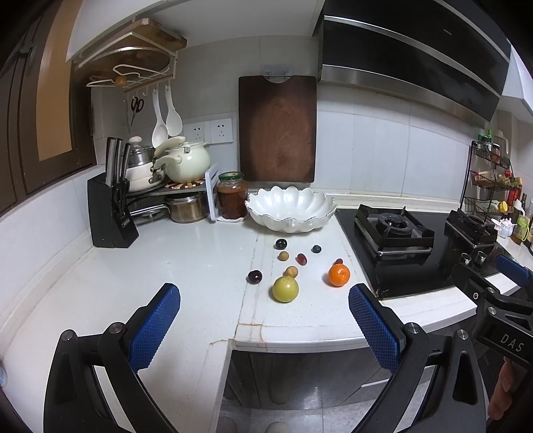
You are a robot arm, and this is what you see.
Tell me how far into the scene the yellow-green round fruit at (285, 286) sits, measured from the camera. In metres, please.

0.343 metres

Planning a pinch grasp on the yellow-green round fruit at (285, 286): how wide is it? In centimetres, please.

4.6 centimetres

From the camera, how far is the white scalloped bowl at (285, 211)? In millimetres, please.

696 millimetres

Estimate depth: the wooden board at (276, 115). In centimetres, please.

61.5 centimetres

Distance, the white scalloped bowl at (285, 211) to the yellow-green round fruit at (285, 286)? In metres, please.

0.388 metres

